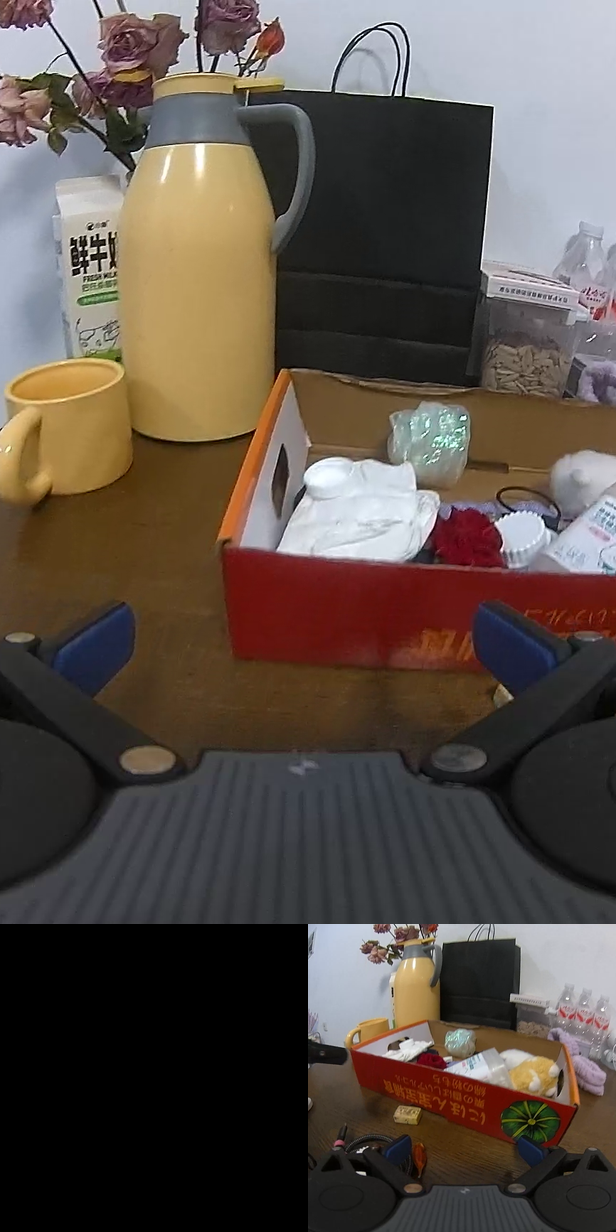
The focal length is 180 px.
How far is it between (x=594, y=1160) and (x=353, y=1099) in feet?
1.032

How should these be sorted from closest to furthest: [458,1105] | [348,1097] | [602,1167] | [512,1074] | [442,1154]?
[602,1167], [442,1154], [458,1105], [512,1074], [348,1097]

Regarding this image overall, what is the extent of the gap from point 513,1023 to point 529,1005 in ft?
0.292

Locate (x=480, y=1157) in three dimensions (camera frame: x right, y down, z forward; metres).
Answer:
(0.020, 0.083, 0.169)

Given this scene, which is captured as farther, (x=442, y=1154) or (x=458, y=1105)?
(x=458, y=1105)

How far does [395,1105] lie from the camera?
0.792 ft

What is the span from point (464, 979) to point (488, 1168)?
54.5 centimetres

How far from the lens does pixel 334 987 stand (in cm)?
96.6

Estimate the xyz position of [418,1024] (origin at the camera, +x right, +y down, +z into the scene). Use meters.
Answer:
(-0.106, -0.130, 0.406)

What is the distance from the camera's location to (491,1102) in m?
0.171

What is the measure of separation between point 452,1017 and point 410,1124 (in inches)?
18.09

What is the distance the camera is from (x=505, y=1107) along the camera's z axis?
6.52 inches

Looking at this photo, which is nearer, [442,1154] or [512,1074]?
[442,1154]

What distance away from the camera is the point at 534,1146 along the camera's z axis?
0.099 meters

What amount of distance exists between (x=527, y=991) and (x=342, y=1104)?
24.37 inches

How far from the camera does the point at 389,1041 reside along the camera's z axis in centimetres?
33.5

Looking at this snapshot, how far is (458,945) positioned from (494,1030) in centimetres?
36.4

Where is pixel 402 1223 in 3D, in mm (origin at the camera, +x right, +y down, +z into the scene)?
(-17, 40, 34)

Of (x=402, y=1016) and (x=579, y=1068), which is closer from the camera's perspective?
(x=579, y=1068)

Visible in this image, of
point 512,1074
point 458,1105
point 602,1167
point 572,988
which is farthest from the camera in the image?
point 572,988

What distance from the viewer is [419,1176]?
147 millimetres

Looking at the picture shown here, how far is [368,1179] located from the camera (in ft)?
0.170

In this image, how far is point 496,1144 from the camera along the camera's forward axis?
184 millimetres
